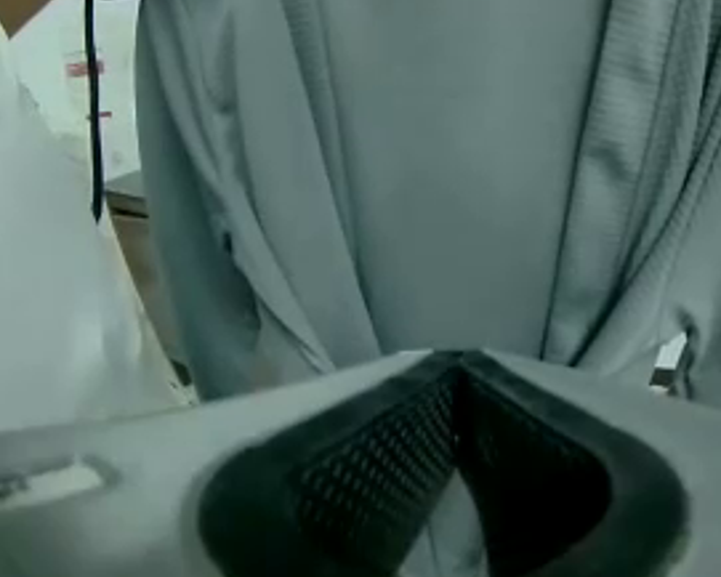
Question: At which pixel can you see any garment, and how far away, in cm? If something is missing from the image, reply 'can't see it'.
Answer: column 461, row 105, 18.7 cm

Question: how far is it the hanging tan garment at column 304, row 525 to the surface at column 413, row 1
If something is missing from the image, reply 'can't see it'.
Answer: can't see it

